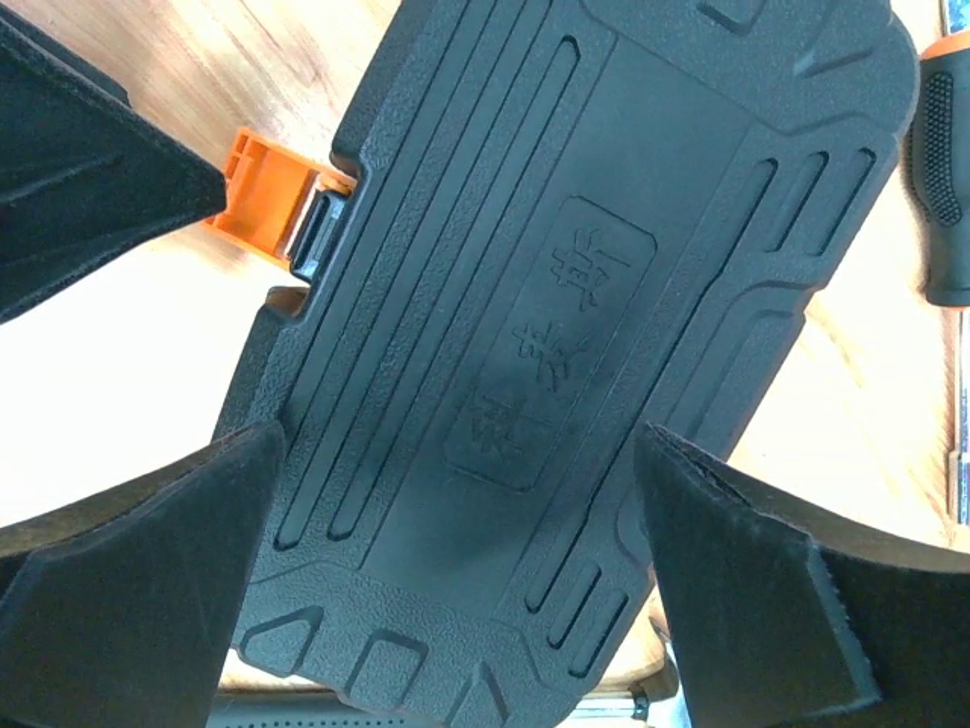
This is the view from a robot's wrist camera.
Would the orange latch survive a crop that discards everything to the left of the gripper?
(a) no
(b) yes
(a)

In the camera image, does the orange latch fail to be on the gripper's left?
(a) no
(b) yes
(a)

